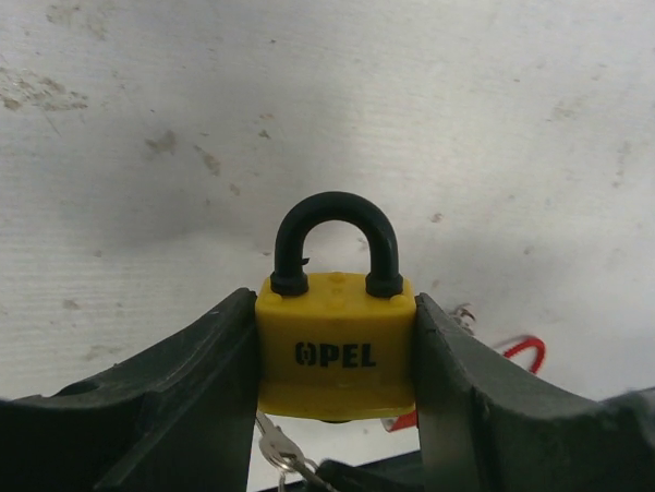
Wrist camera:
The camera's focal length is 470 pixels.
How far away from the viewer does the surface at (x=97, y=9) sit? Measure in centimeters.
In this image, the depth of the surface at (x=97, y=9) is roughly 12.5 centimeters.
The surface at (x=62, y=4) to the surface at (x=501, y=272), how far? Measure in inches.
The real-world distance between the surface at (x=62, y=4) and the surface at (x=501, y=272) is approximately 9.0 inches.
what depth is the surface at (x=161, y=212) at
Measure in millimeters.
The camera is separated from the surface at (x=161, y=212) by 164 millimeters.
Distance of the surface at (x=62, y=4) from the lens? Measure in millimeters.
The surface at (x=62, y=4) appears at a camera distance of 122 millimeters.
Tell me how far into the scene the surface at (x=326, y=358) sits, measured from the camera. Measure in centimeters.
Relative to the camera, the surface at (x=326, y=358) sits at a depth of 12.4 centimeters.
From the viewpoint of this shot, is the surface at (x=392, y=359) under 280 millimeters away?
yes
